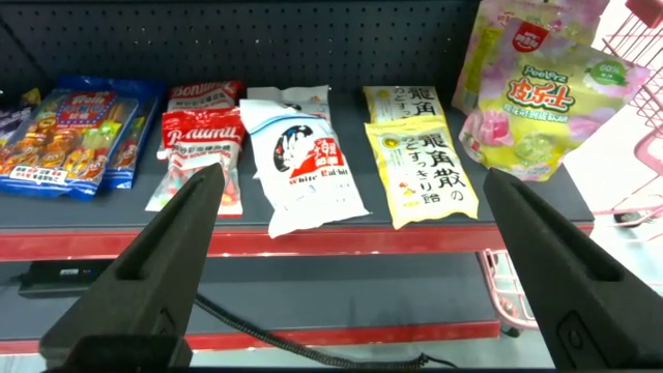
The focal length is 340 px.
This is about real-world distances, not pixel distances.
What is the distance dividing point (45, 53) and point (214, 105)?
0.28 meters

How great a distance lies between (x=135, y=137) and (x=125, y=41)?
0.15 meters

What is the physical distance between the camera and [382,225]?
17.61 inches

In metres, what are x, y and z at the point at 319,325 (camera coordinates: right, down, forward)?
(-0.016, 0.279, 0.713)

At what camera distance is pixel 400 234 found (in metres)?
0.45

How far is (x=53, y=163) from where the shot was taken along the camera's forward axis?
46.0 centimetres

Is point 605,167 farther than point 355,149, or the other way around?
point 605,167

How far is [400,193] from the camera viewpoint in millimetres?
460

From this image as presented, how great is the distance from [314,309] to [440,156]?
17.03 inches

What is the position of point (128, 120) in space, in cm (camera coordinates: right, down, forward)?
(-30.0, -10.9, 51.7)

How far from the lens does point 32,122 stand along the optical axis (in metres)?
0.50

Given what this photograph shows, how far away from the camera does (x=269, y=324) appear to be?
0.72 meters

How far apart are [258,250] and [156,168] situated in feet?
0.66

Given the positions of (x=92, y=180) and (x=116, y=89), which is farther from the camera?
(x=116, y=89)

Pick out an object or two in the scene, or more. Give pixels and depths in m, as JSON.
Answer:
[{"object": "bags", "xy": [306, 155], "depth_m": 0.455}]

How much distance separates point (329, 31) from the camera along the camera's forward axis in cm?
52.5

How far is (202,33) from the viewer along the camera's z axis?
0.52 metres

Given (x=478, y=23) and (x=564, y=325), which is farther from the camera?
(x=478, y=23)
